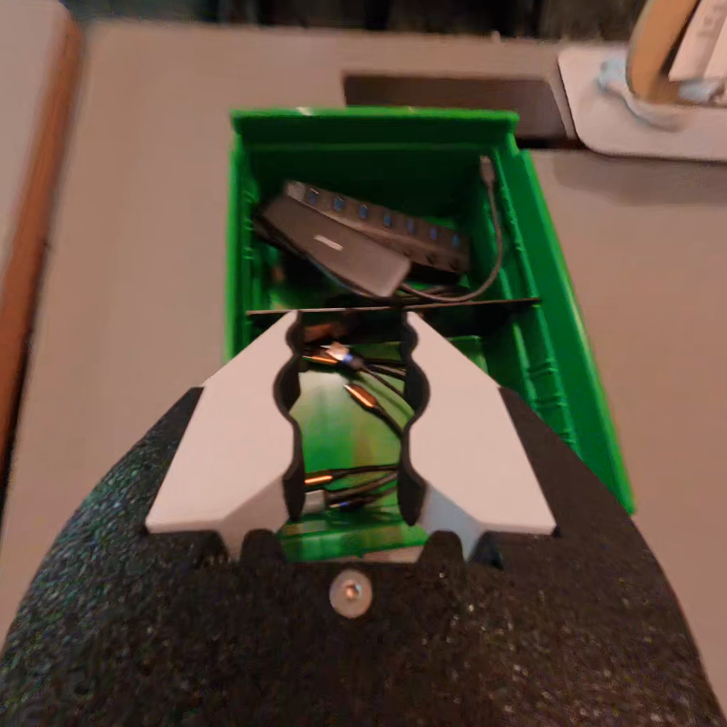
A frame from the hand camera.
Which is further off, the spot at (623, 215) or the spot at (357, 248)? The spot at (623, 215).
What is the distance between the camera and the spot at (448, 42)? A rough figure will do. Approximately 17 inches.
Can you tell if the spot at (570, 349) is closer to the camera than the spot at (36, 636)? No.
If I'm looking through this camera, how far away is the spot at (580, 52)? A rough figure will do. Approximately 17 inches.
